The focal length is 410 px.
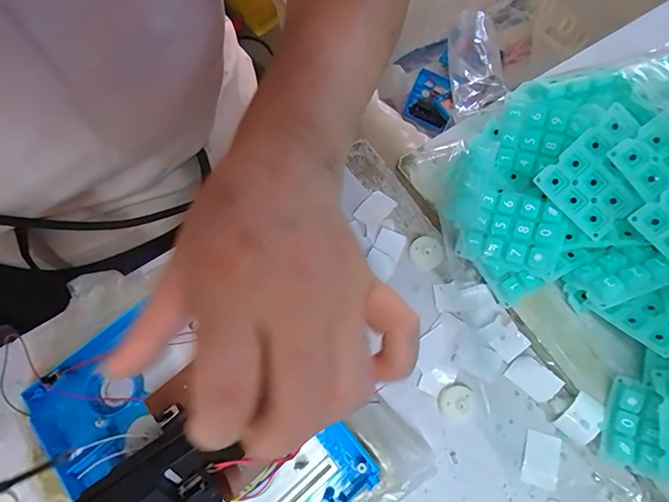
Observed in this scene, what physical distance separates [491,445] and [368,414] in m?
0.084

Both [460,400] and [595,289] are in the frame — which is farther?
[460,400]

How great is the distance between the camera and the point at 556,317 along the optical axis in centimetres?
26.4

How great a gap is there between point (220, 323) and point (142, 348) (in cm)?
6.2

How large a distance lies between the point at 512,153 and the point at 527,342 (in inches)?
4.90

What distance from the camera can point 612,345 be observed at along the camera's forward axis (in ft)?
0.833

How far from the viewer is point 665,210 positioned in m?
0.215

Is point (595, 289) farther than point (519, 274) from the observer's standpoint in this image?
No

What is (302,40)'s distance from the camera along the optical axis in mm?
223

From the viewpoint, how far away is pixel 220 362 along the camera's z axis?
0.132m

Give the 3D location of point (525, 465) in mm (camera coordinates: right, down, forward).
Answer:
(115, 129, 246)

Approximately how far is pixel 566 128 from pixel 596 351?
13.8 centimetres

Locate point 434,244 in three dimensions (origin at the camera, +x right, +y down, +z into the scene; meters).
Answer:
(0.071, -0.004, 0.290)

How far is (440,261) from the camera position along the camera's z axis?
286mm

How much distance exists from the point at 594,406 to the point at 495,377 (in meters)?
0.057

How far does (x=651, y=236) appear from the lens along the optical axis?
0.220 meters

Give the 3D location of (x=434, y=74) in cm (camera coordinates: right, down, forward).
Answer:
(27.4, -48.1, 111.6)

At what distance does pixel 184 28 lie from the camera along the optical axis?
0.219 m

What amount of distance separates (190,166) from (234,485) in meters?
0.238

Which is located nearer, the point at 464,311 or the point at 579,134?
the point at 579,134

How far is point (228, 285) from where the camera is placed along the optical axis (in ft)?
0.463
